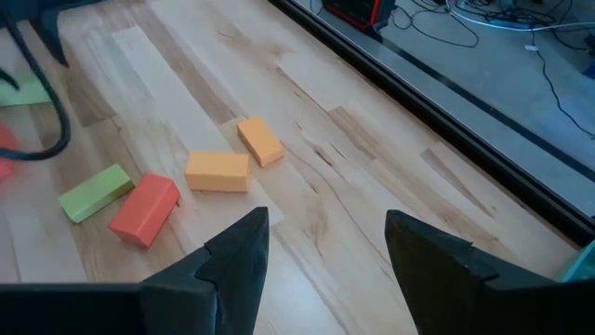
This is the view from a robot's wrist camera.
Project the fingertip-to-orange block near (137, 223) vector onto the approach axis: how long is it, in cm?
13.1 cm.
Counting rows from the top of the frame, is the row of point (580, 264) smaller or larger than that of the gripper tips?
Larger.
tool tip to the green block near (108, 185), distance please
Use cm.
27.7 cm.
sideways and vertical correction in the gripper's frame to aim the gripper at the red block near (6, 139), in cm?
Left: 34.2 cm and down: 3.0 cm.
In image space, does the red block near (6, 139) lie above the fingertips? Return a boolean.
True.
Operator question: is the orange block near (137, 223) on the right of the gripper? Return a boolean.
False
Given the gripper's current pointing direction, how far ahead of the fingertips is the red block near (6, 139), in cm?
22.9 cm.
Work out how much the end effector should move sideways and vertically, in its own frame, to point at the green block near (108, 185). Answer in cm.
Left: 20.4 cm and down: 6.3 cm.
